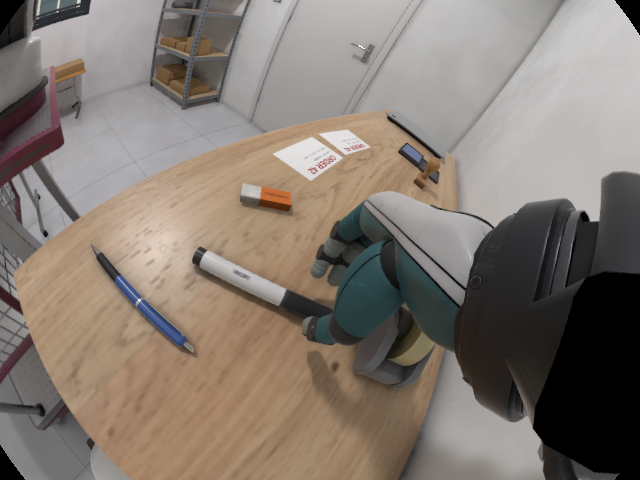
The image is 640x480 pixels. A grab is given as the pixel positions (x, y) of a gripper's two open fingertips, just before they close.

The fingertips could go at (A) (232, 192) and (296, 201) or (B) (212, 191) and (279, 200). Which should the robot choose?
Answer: A

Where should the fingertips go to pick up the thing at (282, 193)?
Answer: [[231, 198], [296, 203]]

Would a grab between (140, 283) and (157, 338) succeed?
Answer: No

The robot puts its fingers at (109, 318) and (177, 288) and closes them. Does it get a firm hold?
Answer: Yes

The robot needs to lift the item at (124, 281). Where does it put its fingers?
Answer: [[122, 310], [145, 283]]

